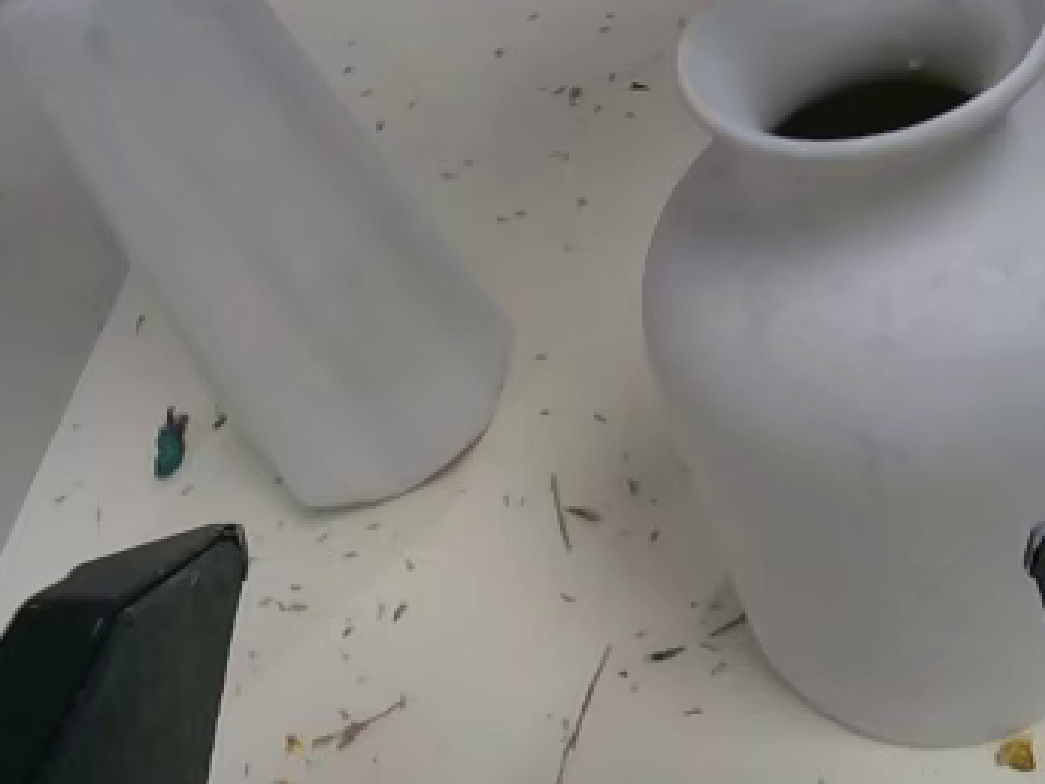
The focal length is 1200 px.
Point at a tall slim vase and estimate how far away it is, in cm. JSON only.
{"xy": [349, 343], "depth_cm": 22.8}
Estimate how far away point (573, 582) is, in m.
0.229
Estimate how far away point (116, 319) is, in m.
0.326
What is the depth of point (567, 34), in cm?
34.2
